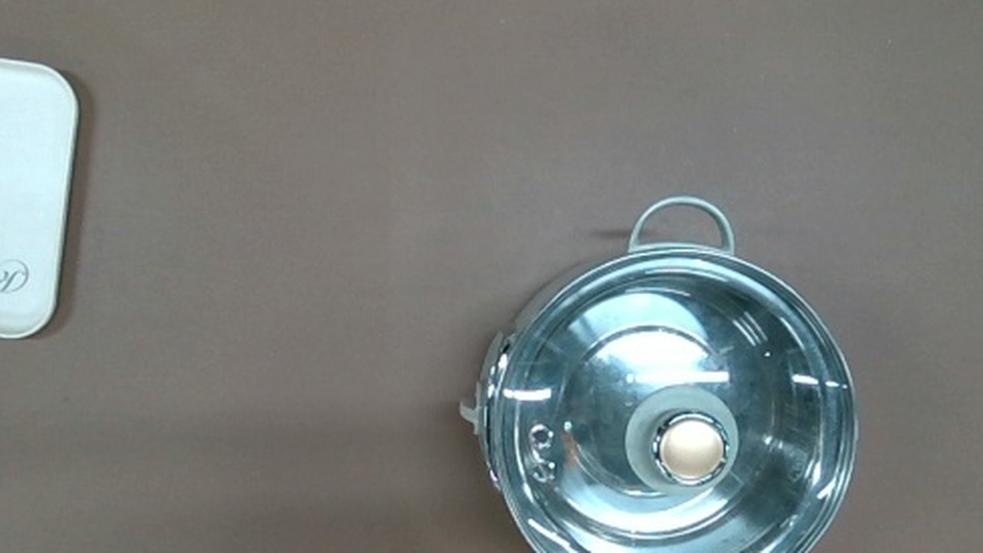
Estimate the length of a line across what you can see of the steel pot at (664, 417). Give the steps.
Real size: about 24.4 cm
Opposite edges: (538, 549), (804, 301)
Size in the image = sqrt((804 - 538)^2 + (549 - 301)^2) = 364 px
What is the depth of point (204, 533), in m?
0.642
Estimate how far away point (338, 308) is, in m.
0.632
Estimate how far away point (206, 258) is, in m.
0.629
